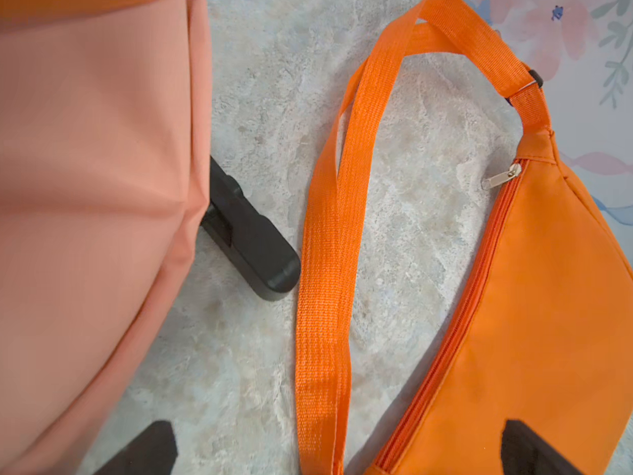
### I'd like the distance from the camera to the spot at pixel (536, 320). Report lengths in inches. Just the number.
10.2

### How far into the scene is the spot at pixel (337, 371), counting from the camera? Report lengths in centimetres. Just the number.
20.5

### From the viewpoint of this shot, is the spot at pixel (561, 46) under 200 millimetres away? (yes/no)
no

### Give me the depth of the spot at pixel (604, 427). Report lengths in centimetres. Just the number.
24.0

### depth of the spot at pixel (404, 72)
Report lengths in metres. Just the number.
0.307

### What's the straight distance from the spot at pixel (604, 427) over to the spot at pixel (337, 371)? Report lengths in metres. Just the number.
0.214

